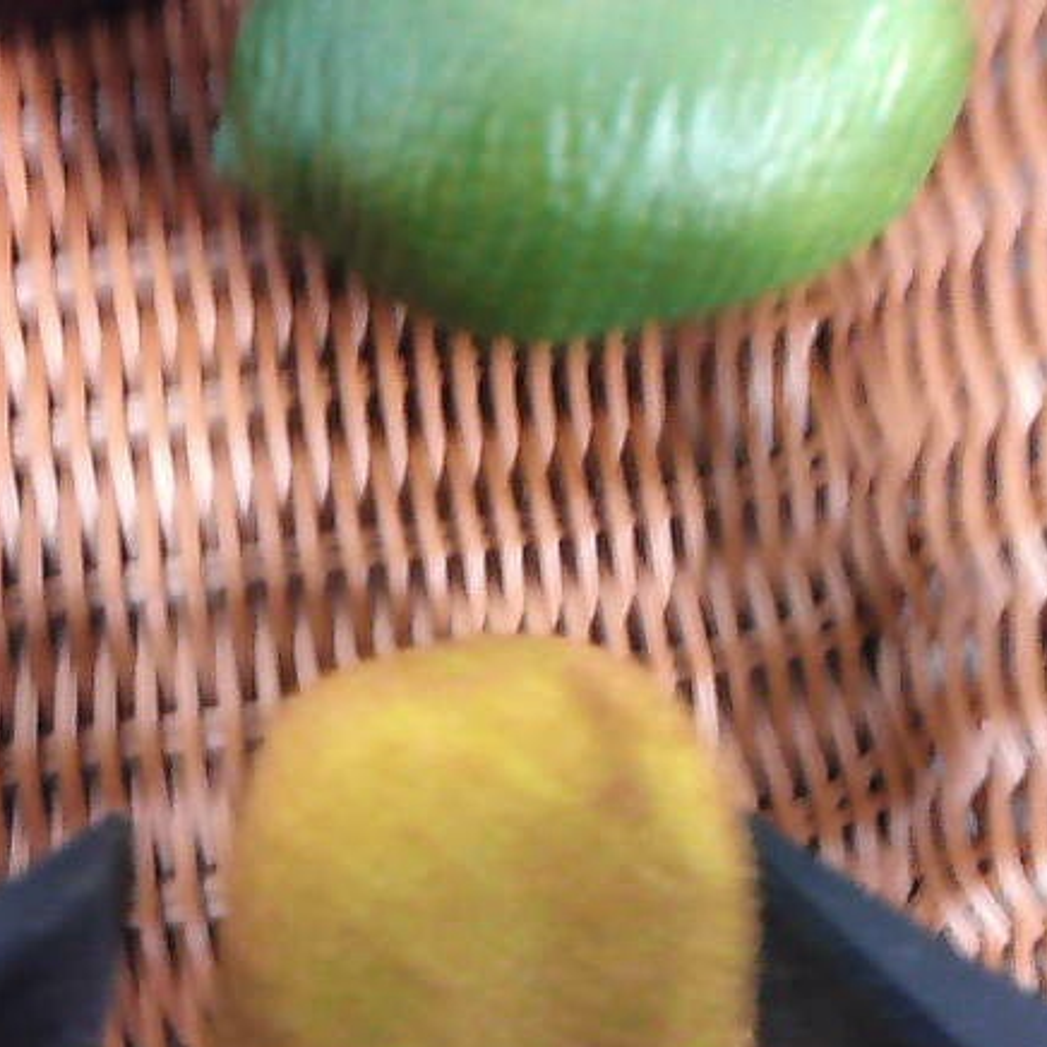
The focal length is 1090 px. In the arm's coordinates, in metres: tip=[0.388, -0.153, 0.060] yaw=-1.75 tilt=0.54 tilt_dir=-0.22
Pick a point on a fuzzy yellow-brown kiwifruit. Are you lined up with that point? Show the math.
Fuzzy yellow-brown kiwifruit: pixel (483, 889)
Going straight down, the gripper lands at: (435, 839)
Offset right in the picture ≈ 0.004 m
Offset up in the picture ≈ -0.003 m
Picture right, in the arm's axes = (cos(yaw), sin(yaw)) = (cos(-1.75), sin(-1.75)) = (-0.178, -0.984)
Picture up, in the arm's axes = (-sin(yaw), cos(yaw)) = (0.984, -0.178)
Move = offset right · picture right + offset up · picture up = 0.004 · (-0.178, -0.984) + (-0.003) · (0.984, -0.178) = (-0.004, -0.003) m
New position = tip + move = (0.388, -0.153) + (-0.004, -0.003) = (0.384, -0.156) m
Distance to move = √((-0.004)² + (-0.003)²) = 0.005 m
Lined up (within 0.02 m)? 0.005 < 0.02, so yes
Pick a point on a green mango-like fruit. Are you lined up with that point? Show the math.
Green mango-like fruit: pixel (601, 147)
Going straight down, the gripper lands at: (435, 839)
Offset right in the picture ≈ 0.016 m
Offset up in the picture ≈ 0.067 m
Picture right, in the arm's axes = (cos(yaw), sin(yaw)) = (cos(-1.75), sin(-1.75)) = (-0.178, -0.984)
Picture up, in the arm's axes = (-sin(yaw), cos(yaw)) = (0.984, -0.178)
Move = offset right · picture right + offset up · picture up = 0.016 · (-0.178, -0.984) + 0.067 · (0.984, -0.178) = (0.063, -0.028) m
New position = tip + move = (0.388, -0.153) + (0.063, -0.028) = (0.451, -0.181) m
Distance to move = √(0.063² + (-0.028)²) = 0.069 m
Lined up (within 0.02 m)? 0.069 ≥ 0.02, so no
